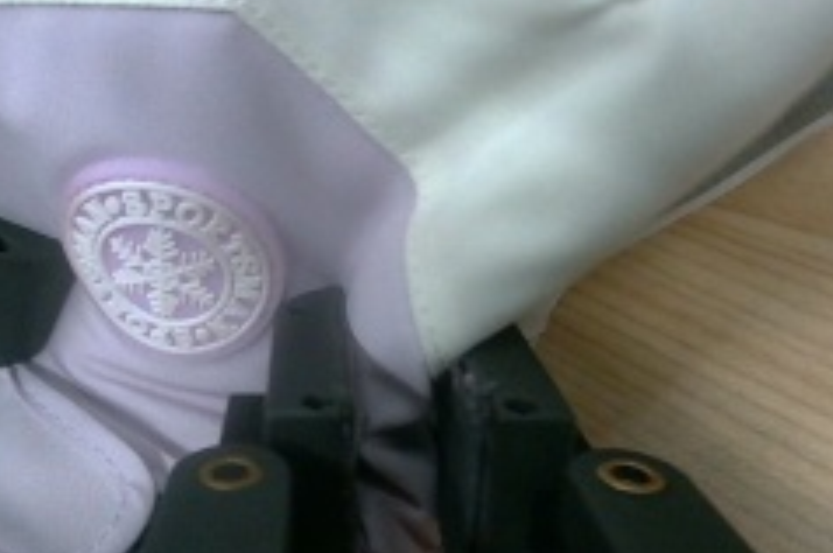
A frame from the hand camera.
> If the arm was aimed at the round embossed badge but stopped at the glove, on which side of its target did it miss, right or left?
Right
> Suppose a haze effect is added that grows stronger toward the bottom of the picture; which of the round embossed badge or the glove looks hazier?
The round embossed badge
> Suppose something hits the glove on the side next to the round embossed badge. Does the glove move left or right in the image?
Right
